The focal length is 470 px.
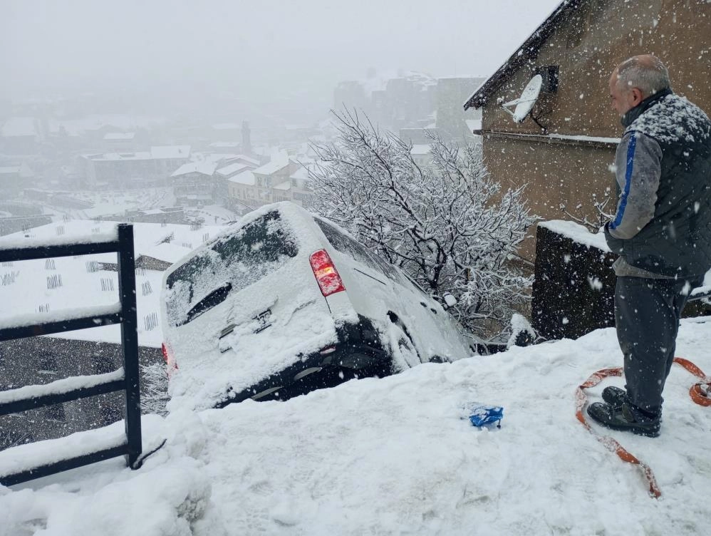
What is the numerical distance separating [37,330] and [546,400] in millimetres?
2782

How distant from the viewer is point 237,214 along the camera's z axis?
6538cm

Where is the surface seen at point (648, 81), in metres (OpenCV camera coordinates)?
(1.43, -0.91, 2.32)

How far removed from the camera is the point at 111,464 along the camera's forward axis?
200 cm

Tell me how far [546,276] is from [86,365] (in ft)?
51.5

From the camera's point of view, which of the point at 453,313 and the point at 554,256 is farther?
the point at 453,313

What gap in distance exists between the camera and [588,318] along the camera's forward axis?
16.8 feet

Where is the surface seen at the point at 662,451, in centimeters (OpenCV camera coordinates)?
(161, 96, 248)

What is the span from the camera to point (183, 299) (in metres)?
4.15

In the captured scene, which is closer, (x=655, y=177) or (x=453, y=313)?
(x=655, y=177)

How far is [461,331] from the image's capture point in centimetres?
732

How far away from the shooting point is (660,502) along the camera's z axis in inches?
84.3

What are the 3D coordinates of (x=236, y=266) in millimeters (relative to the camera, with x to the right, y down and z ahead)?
(-991, -15, 3961)

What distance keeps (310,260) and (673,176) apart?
2.34 meters

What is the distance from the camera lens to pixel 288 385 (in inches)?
135

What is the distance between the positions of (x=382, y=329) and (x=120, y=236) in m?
2.24

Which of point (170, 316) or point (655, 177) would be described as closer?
point (655, 177)

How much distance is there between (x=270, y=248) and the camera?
3.89 m

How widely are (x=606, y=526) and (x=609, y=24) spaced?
10892mm

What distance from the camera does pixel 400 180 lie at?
10.8 meters

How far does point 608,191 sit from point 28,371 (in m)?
19.2

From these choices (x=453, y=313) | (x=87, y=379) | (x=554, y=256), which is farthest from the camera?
(x=453, y=313)

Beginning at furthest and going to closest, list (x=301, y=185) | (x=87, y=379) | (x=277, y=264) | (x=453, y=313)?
(x=301, y=185), (x=453, y=313), (x=277, y=264), (x=87, y=379)
